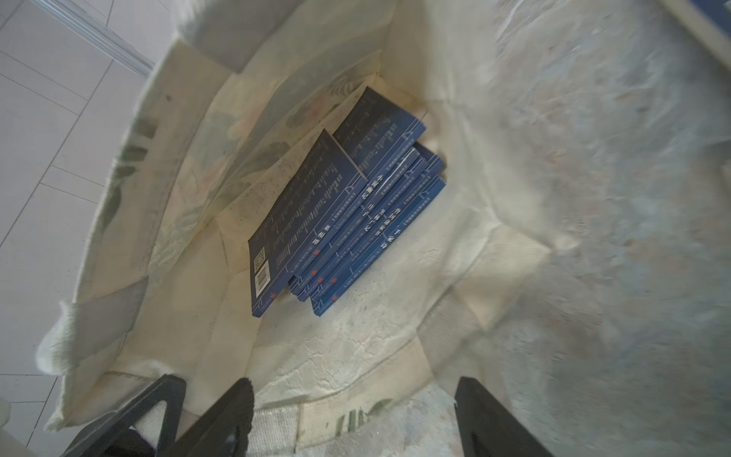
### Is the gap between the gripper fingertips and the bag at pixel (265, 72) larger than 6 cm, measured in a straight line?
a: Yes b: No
a: Yes

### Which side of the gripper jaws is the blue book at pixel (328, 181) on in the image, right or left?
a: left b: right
a: left

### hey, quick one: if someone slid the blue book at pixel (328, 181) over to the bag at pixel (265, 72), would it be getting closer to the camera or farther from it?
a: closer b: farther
a: closer

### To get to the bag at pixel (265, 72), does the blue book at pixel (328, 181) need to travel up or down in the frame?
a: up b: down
a: up

